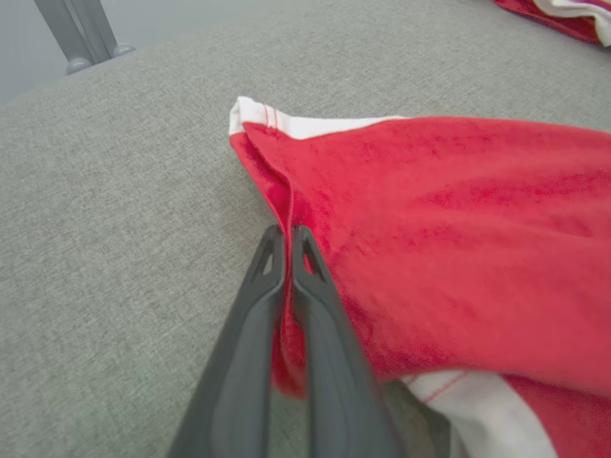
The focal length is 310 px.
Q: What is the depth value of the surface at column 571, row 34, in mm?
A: 254
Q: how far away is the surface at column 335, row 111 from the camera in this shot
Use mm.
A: 177
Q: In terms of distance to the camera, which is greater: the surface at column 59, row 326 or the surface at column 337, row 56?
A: surface at column 337, row 56
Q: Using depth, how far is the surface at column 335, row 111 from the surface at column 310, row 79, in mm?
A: 36
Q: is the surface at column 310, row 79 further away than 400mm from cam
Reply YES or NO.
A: NO
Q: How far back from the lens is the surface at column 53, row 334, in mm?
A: 103
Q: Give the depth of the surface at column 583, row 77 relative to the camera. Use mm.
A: 222
